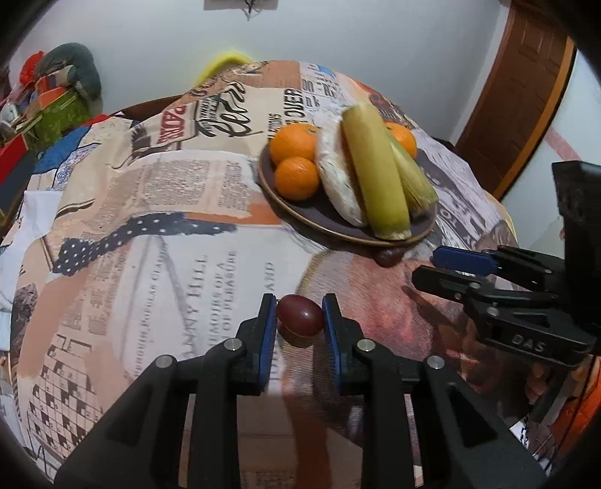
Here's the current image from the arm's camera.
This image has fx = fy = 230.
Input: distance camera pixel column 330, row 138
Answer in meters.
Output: Approx. 0.17 m
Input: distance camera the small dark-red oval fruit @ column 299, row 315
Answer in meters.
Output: Approx. 0.11 m
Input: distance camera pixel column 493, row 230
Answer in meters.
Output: Approx. 0.27 m
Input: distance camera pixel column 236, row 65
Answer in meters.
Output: Approx. 1.02 m
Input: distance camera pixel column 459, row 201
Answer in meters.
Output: Approx. 0.26 m
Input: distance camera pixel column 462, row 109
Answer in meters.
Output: Approx. 1.56 m
